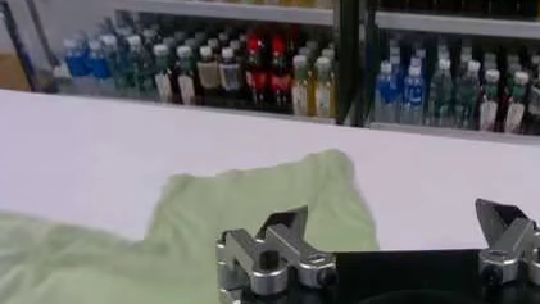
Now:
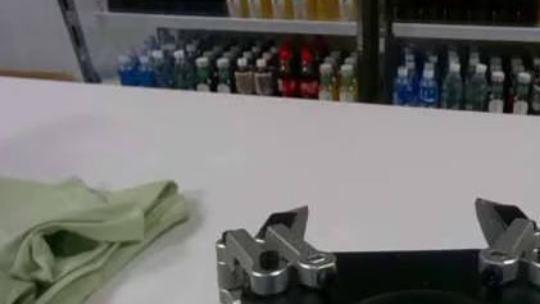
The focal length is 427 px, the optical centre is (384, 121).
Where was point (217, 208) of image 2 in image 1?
[86, 302]
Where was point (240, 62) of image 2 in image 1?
[204, 51]
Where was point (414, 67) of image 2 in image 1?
[400, 62]
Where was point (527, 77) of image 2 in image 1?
[525, 77]
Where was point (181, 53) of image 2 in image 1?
[137, 39]
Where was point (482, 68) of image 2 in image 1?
[475, 66]
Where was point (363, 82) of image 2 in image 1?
[341, 79]
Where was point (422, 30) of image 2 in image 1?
[408, 21]
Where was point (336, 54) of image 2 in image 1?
[313, 45]
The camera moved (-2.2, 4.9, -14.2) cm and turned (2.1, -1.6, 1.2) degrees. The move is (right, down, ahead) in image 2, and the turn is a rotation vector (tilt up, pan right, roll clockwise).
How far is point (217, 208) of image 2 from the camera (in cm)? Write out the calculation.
Match in image 1: (86, 302)
Lens distortion: small
Corrected for the turn = (86, 302) rotated by (-2.1, 1.6, -1.2) degrees = (103, 323)
Disparity in y = 323 - 208 = 115 px
Pixels from centre = 323 - 121 = 202 px
Depth = (focal length * move down - pixels from centre * move ahead) / disparity = (427 * 4.9 - 202 * (-14.2)) / 115 = (2092.3 - (-2868.4)) / 115 = 4960.7 / 115 = 43.1 cm
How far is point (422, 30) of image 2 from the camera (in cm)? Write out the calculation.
Match in image 1: (408, 21)
Lens distortion: small
Corrected for the turn = (408, 21) rotated by (-2.1, 1.6, -1.2) degrees = (418, 37)
Disparity in y = 37 - 30 = 7 px, too small to triangulate
Depth ≈ 125.8 cm
